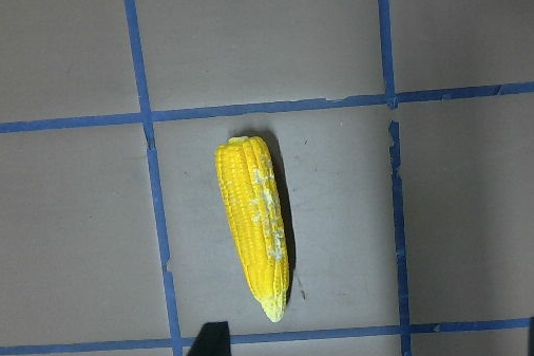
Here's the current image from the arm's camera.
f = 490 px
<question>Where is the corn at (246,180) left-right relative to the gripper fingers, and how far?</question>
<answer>Left: 94 mm</answer>
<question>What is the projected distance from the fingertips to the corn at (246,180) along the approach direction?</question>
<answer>279 mm</answer>
